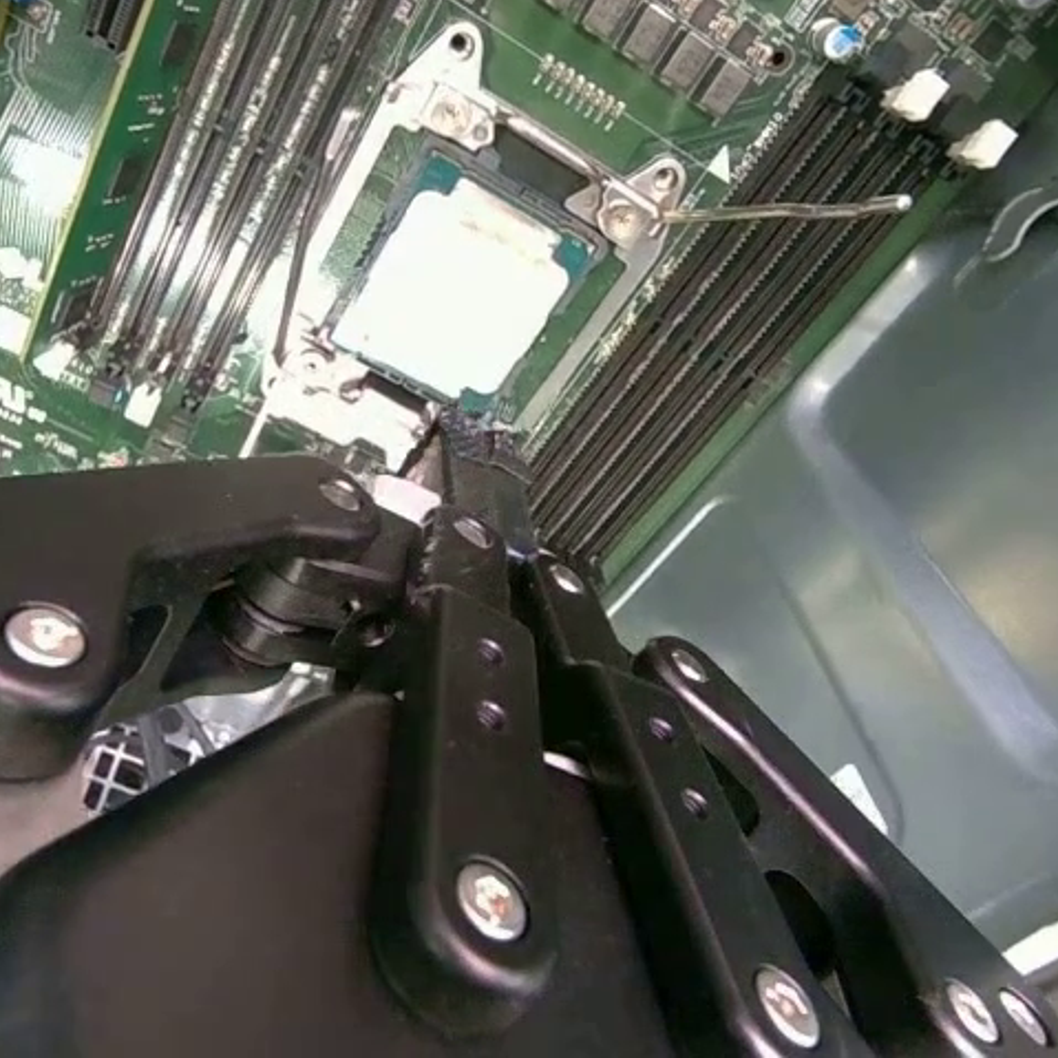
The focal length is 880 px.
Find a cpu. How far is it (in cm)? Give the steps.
Position in the image: (462, 288)
Endpoints: (409, 375), (511, 209)
Span in pixels = √((511 - 409)² + (375 - 209)²) = 195 px
Physical span ≈ 4.7 cm
Depth = focal length × physical span / span in pixels = 880 × 4.7 / 195 = 21.2 cm
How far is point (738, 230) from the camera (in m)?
0.209
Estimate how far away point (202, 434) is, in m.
0.246
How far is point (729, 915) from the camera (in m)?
0.072
